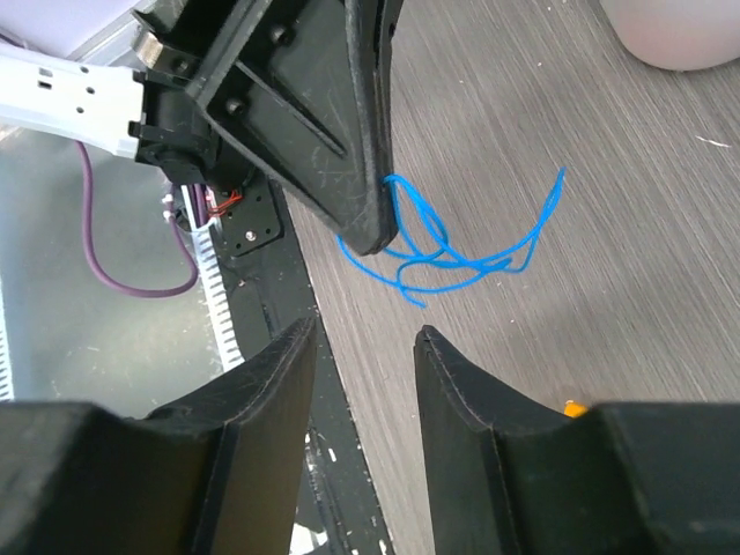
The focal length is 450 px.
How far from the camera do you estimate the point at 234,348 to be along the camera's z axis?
19.27 inches

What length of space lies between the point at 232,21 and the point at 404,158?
316 mm

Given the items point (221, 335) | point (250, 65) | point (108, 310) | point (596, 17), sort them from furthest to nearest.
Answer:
point (108, 310)
point (221, 335)
point (596, 17)
point (250, 65)

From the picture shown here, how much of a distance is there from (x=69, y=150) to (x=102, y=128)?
1.124ft

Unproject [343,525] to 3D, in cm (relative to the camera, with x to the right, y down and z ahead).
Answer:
(-2.6, 23.3, 42.3)

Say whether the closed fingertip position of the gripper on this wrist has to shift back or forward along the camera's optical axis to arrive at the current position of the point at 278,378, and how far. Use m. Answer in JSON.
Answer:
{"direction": "back", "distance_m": 0.054}

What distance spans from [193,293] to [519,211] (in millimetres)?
366

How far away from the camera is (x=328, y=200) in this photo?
16.8 centimetres

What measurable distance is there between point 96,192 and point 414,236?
0.447m

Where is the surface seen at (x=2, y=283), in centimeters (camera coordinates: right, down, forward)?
(-52.8, 1.0, 64.1)

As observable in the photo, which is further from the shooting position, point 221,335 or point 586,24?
point 221,335

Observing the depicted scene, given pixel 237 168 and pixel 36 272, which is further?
pixel 36 272

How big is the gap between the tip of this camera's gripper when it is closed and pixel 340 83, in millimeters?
85

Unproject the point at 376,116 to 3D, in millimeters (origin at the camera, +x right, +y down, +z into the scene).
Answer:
(2, -57, 159)

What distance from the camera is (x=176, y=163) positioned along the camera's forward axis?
0.397 metres

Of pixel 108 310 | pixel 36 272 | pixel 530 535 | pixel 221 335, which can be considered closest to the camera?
pixel 530 535

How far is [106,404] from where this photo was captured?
0.543 m

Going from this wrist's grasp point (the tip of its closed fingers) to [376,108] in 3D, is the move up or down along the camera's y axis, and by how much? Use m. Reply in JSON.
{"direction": "up", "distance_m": 0.078}

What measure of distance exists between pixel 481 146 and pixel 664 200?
160 millimetres

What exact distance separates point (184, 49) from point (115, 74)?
27.5 cm

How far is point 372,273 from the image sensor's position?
0.446m

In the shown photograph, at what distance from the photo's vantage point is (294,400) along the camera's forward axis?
0.358ft

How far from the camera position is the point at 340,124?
0.159 meters

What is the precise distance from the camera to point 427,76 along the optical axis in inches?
17.94

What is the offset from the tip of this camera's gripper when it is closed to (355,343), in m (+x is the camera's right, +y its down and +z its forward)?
(-0.013, 0.047, 0.295)

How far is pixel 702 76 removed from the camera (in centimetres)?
36.8

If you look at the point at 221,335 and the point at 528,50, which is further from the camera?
the point at 221,335
